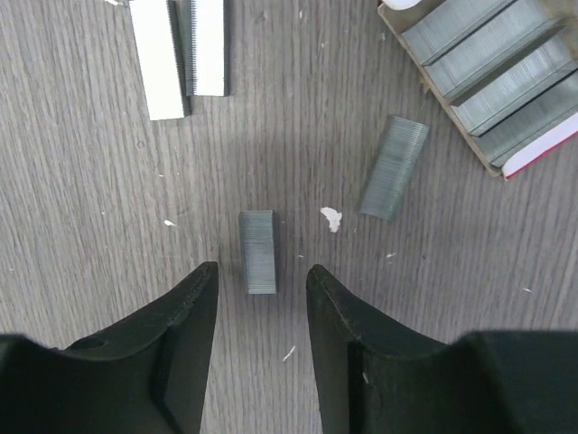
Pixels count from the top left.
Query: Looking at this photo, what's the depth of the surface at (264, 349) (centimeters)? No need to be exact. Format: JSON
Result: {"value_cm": 17}
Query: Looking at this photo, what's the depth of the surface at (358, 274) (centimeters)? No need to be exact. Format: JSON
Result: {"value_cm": 16}
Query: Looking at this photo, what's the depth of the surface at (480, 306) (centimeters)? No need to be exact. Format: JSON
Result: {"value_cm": 16}
